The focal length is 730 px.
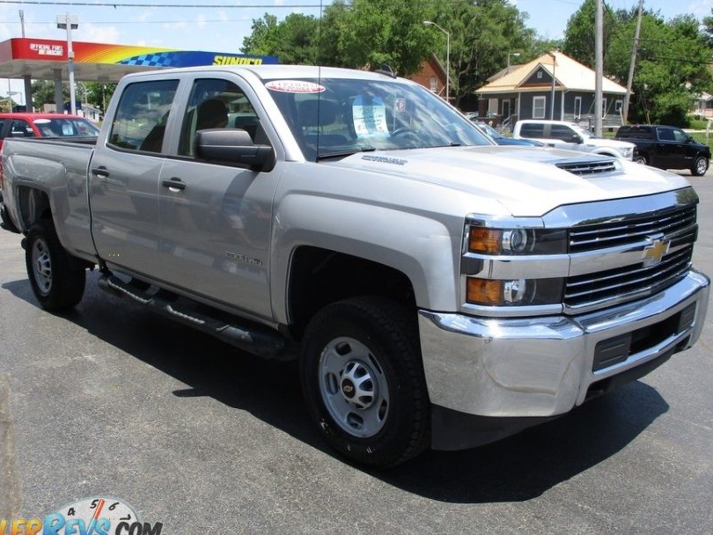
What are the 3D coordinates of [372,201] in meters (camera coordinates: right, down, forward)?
(0.08, -0.32, 3.54)

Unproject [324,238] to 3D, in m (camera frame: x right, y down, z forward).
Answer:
(-0.16, -0.15, 3.73)

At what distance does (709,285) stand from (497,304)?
1815mm

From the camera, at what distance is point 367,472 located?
12.4ft

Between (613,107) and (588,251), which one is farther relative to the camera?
(613,107)

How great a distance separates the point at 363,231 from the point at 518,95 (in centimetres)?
6095

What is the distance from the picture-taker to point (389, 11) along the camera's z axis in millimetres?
57445

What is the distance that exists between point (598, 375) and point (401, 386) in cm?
89

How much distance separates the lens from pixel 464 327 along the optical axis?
315 centimetres

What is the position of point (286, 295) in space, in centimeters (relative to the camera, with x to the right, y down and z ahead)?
(-39, 15, 406)

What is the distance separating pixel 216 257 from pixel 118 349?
1761 millimetres

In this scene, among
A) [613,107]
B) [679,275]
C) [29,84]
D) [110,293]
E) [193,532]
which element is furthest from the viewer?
[613,107]

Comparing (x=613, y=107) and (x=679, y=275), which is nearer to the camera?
(x=679, y=275)

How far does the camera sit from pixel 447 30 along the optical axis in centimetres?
7524

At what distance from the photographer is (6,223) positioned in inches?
290

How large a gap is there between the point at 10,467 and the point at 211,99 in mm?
2484

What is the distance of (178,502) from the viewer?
3.45 meters

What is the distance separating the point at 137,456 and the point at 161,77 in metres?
2.70

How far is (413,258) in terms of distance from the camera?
3.31 meters

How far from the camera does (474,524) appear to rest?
3.29 m

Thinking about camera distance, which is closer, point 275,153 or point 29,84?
point 275,153

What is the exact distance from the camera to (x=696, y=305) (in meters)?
4.05

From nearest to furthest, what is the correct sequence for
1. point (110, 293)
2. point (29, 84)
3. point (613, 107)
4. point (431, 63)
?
point (110, 293) → point (29, 84) → point (613, 107) → point (431, 63)
